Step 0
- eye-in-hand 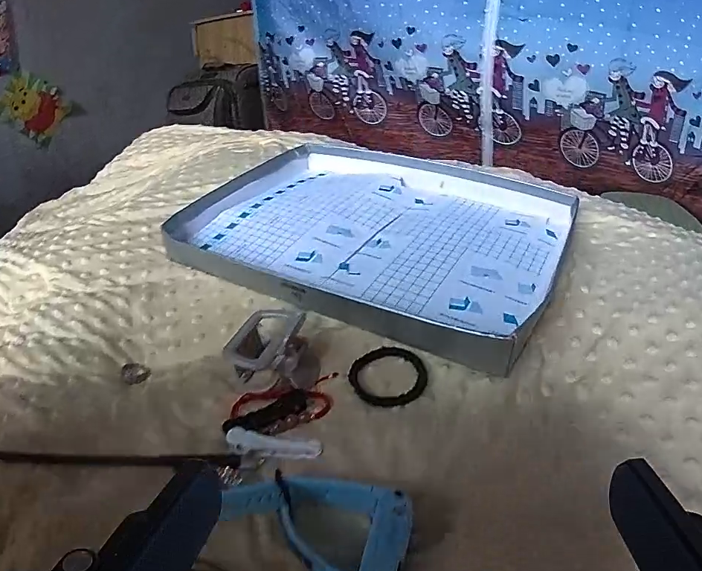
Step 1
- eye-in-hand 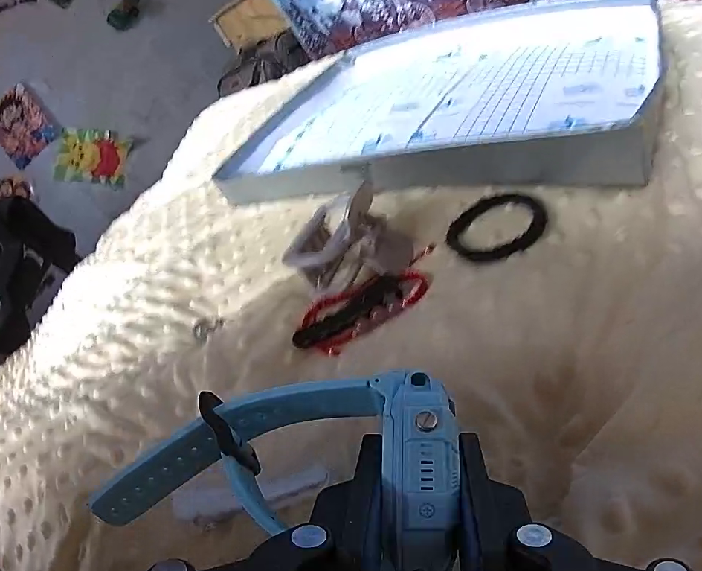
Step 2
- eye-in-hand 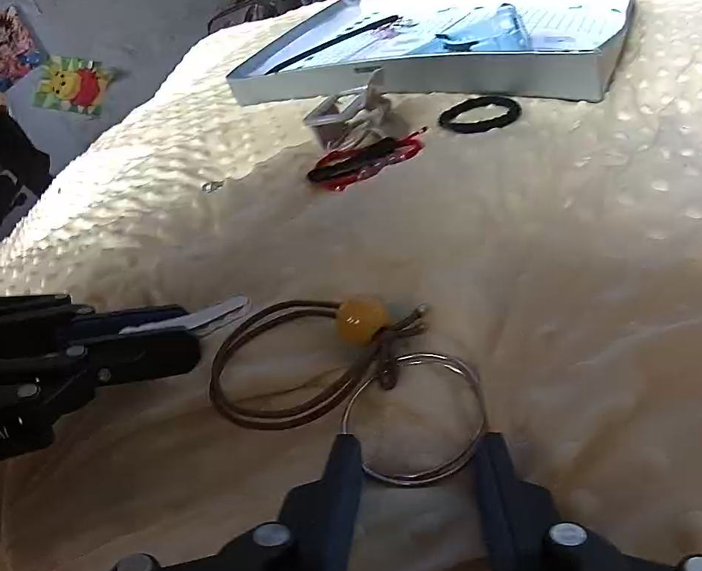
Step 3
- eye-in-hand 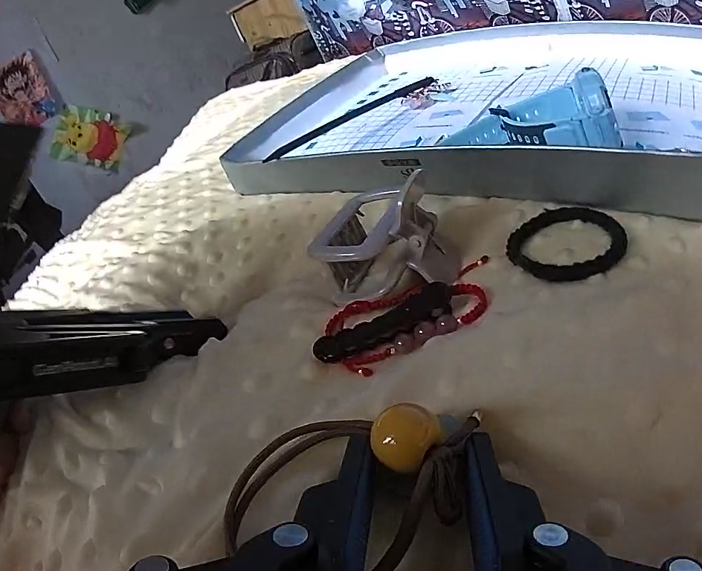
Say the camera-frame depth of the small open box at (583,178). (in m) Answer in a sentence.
The z-distance from the camera to the small open box at (583,178) is 0.179 metres.
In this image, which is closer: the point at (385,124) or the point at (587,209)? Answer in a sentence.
Comparing the point at (385,124) and the point at (587,209), the smaller distance from the camera belongs to the point at (587,209).
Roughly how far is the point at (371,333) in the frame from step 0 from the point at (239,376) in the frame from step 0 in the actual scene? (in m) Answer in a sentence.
Taking depth into account, the point at (371,333) in the frame from step 0 and the point at (239,376) in the frame from step 0 are 0.100 metres apart.
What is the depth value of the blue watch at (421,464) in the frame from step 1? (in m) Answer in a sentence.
The blue watch at (421,464) in the frame from step 1 lies at roughly 0.092 metres from the camera.
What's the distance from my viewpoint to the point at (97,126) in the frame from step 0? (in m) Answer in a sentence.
Relative to the camera, the point at (97,126) in the frame from step 0 sits at a depth of 2.012 metres.
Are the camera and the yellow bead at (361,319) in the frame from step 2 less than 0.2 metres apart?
Yes.
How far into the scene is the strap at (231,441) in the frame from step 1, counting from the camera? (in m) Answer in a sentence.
The scene depth at the strap at (231,441) in the frame from step 1 is 0.130 metres.
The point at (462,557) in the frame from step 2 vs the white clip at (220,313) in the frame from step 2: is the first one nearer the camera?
Yes.
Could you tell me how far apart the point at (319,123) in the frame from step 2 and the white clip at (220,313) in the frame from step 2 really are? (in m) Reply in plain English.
Straight-line distance, the point at (319,123) in the frame from step 2 to the white clip at (220,313) in the frame from step 2: 0.147 metres.
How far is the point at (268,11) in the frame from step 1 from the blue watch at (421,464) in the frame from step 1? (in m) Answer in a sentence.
The distance separating the point at (268,11) in the frame from step 1 and the blue watch at (421,464) in the frame from step 1 is roughly 1.762 metres.
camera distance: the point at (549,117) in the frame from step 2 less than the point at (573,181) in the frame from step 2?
No.
